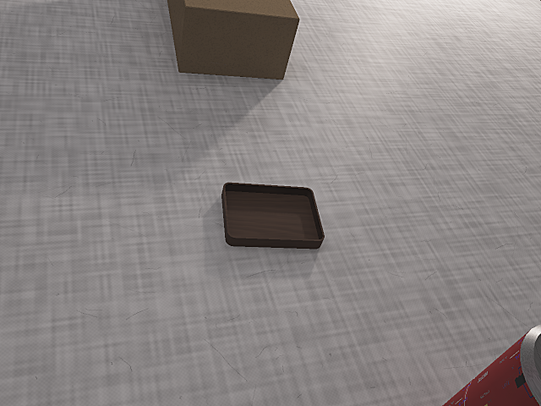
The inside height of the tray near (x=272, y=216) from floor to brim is 9 mm.
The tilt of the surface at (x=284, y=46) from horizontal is 90 deg.
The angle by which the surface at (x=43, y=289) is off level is 0 deg.
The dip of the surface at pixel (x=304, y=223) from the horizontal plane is 0 deg.
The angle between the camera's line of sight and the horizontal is 45 deg.
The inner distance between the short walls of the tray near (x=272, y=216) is 80 mm.
